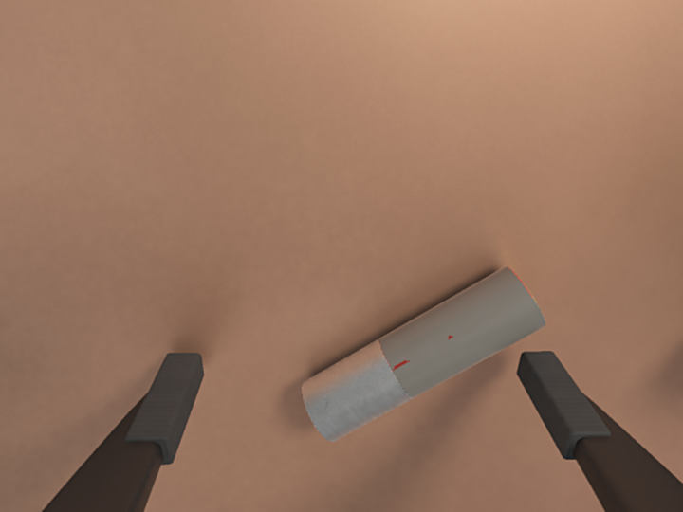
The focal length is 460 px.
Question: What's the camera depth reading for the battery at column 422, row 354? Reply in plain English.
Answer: The camera is 117 millimetres from the battery at column 422, row 354.

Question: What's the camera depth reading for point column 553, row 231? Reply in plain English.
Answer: The camera is 125 millimetres from point column 553, row 231.

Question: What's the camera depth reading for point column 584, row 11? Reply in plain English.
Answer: The camera is 101 millimetres from point column 584, row 11.

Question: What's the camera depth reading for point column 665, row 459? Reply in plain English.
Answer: The camera is 176 millimetres from point column 665, row 459.

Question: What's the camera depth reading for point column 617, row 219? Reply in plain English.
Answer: The camera is 125 millimetres from point column 617, row 219.

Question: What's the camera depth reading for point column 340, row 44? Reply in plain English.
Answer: The camera is 98 millimetres from point column 340, row 44.

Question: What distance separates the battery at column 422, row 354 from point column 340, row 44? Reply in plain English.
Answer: They're about 75 millimetres apart.

